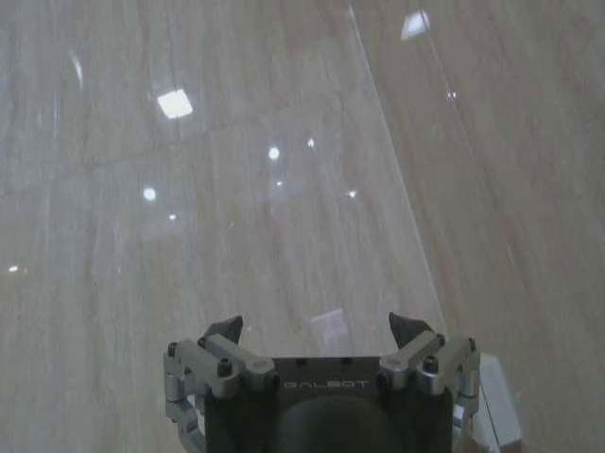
[request] When you look at this photo, can you tell me which of the two, the point at (423, 54) or the point at (426, 265), is positioned farther away from the camera that took it?
A: the point at (426, 265)
B: the point at (423, 54)
[reply] A
[request] When you look at this photo, can you tell me which of the two, the point at (150, 81) or the point at (386, 227), is positioned farther away from the camera that took it?
A: the point at (386, 227)
B: the point at (150, 81)
[reply] B
[request] Calculate the distance from the point at (423, 54) to the point at (57, 214).
A: 48.2 cm
B: 83.1 cm
[reply] B
[request] Please tell me the depth of the point at (302, 160) as seen from the camera.
A: 150.8 cm
B: 71.8 cm
[reply] B
[request] Given 46 cm, is the point at (166, 201) nearer the camera than that?
A: No
B: Yes
[reply] A
